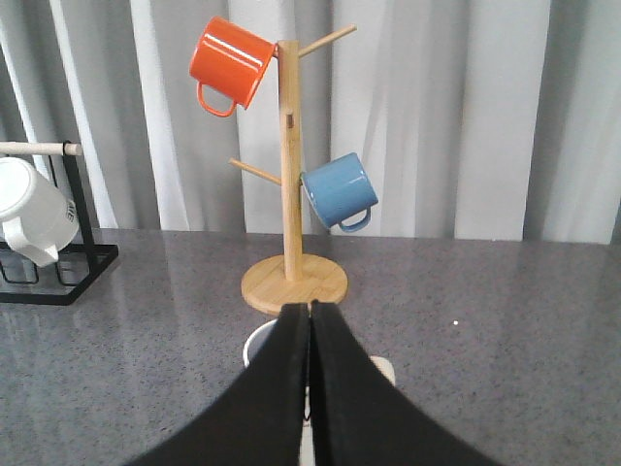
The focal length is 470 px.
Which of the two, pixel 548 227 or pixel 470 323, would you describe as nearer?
pixel 470 323

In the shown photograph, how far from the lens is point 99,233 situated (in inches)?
29.17

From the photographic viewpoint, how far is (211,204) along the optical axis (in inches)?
29.26

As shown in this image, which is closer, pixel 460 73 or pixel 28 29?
pixel 460 73

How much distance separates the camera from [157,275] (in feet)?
2.04

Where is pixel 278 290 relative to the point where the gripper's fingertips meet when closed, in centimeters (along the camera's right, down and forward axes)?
(-4.2, 4.8, 44.4)

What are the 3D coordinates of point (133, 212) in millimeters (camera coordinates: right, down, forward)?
(-291, -17, 768)

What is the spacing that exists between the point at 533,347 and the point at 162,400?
360 millimetres

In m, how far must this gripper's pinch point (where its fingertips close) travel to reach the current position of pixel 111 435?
0.35

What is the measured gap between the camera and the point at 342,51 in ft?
1.97

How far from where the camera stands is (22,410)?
419 mm

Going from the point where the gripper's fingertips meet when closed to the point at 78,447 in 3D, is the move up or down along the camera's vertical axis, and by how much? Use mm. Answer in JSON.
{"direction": "down", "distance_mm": 148}

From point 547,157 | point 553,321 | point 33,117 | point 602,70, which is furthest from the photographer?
point 33,117

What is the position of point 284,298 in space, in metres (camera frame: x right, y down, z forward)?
(-0.034, 0.087, 0.547)

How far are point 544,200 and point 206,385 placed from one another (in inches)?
20.23

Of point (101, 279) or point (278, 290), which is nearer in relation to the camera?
point (278, 290)

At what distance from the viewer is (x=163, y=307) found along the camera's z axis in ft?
1.82

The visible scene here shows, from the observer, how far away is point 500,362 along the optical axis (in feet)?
1.51

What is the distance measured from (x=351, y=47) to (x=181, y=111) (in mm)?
255

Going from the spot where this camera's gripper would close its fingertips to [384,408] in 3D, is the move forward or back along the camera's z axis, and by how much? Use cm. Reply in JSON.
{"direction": "back", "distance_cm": 4.9}

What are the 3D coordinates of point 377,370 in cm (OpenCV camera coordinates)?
(1.1, 2.5, 8.1)

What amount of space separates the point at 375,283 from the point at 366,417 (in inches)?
20.90

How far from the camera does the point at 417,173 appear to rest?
2.176ft

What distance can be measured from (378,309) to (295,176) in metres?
0.18

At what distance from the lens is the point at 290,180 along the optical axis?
0.53 meters

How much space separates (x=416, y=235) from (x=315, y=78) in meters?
0.27

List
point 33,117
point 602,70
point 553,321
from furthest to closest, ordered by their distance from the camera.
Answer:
point 33,117 > point 602,70 > point 553,321
